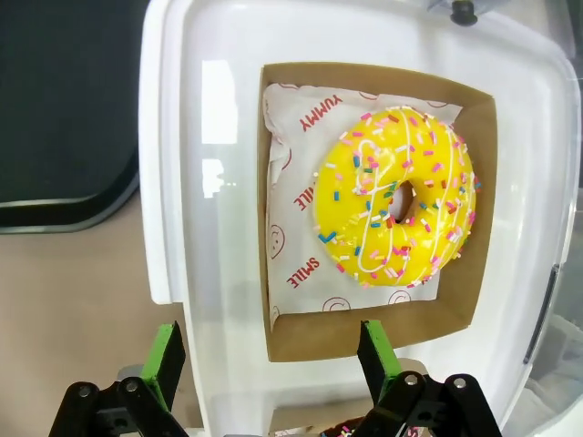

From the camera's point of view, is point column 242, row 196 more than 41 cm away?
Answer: No.
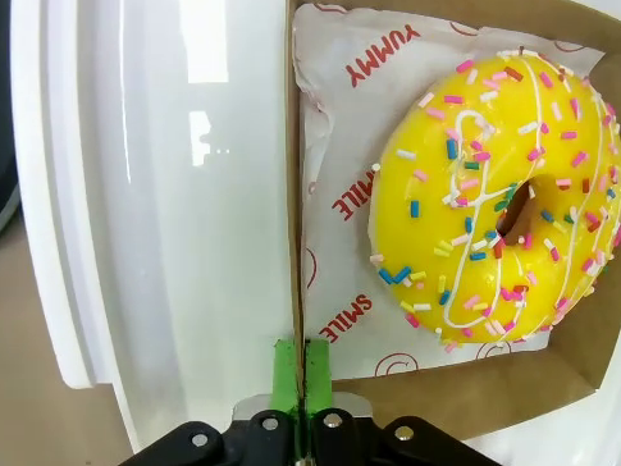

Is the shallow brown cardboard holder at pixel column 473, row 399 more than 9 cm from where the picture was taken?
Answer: Yes.
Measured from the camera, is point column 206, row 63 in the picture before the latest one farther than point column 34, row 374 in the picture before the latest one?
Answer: No.
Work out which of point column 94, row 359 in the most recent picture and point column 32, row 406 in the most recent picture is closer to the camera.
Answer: Should be point column 94, row 359 in the most recent picture.
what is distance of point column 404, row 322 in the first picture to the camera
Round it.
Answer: I'd estimate 19 cm.
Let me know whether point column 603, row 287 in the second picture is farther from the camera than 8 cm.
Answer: Yes.
